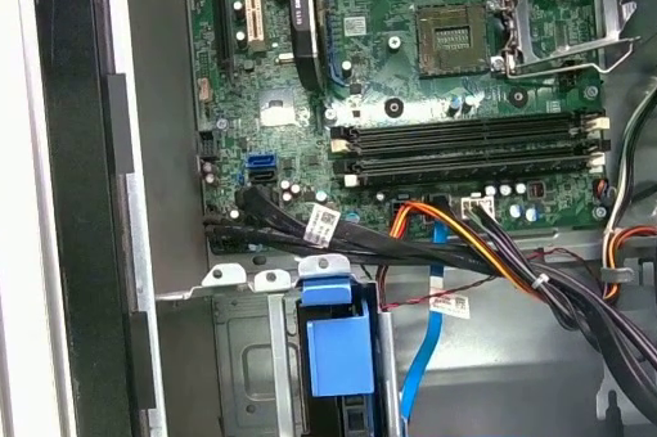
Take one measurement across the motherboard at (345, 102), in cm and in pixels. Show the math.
True span: about 24.6 cm
Edge pixels: (197, 102), (602, 102)
Span in the image = 602 - 197 = 405 px
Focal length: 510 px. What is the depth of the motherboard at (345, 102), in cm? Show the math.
Distance from the camera = focal length * true span / span in the image = 510 * 24.6 / 405 = 31.0 cm
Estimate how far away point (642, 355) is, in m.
0.230
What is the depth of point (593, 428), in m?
0.327
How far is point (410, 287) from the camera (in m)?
0.319
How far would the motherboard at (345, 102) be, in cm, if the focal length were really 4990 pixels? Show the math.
Distance from the camera = focal length * true span / span in the image = 4990 * 24.6 / 405 = 303.1 cm
